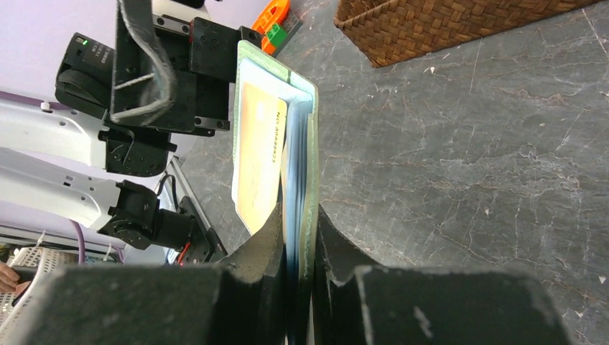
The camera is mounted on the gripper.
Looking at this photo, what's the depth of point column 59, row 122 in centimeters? 31.7 cm
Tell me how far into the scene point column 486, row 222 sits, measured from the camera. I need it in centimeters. 23.1 cm
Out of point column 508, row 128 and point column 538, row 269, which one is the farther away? point column 508, row 128
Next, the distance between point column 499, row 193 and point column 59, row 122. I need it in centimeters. 41.3 cm
